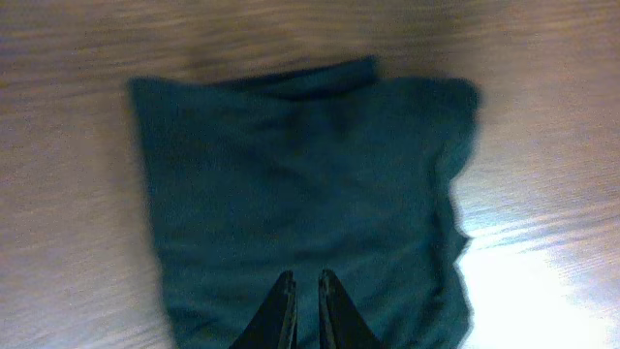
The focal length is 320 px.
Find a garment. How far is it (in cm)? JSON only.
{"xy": [304, 161], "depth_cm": 20.6}
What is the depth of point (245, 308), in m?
0.202
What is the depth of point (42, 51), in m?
0.171
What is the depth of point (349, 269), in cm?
21.4
